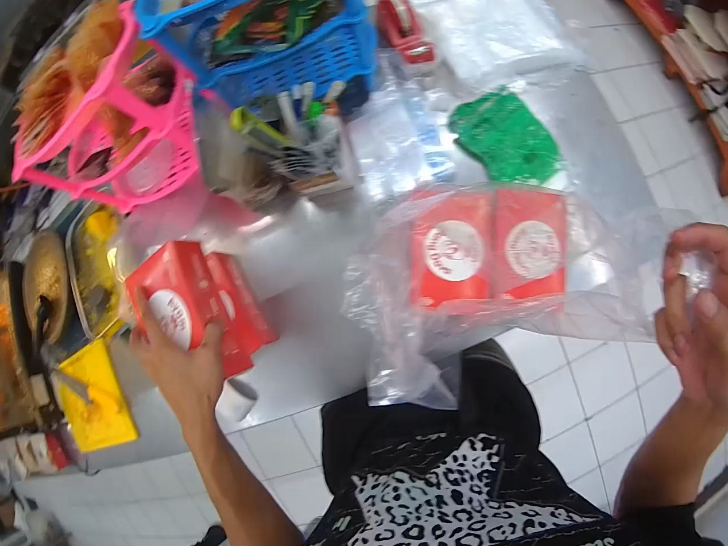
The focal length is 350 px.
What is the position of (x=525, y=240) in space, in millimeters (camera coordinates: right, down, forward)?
(228, -47, 462)

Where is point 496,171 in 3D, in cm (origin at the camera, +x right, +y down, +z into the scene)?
(21.5, -17.0, 53.9)

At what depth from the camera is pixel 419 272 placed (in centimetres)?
47.0

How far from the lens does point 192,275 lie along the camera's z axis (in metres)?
0.38

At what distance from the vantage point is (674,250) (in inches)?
6.20

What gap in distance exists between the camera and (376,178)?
1.805ft

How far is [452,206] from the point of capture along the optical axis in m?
0.48

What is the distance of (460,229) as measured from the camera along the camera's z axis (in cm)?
46.9

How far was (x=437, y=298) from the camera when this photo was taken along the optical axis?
0.46 metres

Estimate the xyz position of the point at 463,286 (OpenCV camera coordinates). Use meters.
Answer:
(0.136, 0.019, 0.467)

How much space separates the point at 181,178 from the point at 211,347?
39.8cm

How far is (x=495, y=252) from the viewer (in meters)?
0.48

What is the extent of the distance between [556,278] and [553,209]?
0.10 m

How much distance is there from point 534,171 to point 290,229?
1.793ft

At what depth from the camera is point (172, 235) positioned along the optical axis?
21.35 inches
